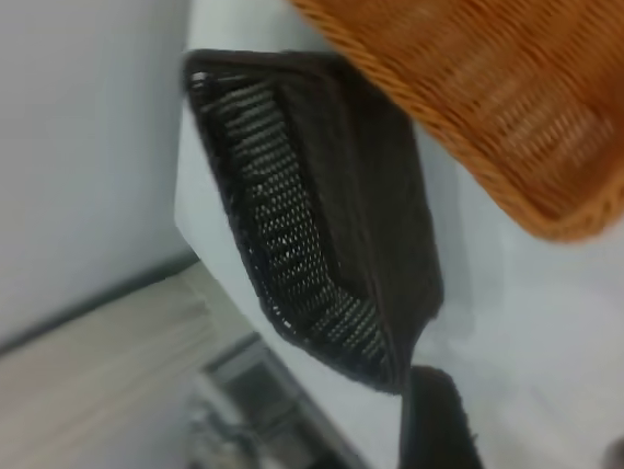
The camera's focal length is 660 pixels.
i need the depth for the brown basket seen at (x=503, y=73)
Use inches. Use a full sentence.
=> From the lens, the brown basket seen at (x=503, y=73) is about 15.3 in away.
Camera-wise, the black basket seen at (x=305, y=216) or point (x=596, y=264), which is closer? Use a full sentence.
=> Looking at the black basket seen at (x=305, y=216) and point (x=596, y=264), what sits nearer the lens is point (x=596, y=264).
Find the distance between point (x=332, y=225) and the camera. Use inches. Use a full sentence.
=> The z-distance from the camera to point (x=332, y=225) is 25.6 in.
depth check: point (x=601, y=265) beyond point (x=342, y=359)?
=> no
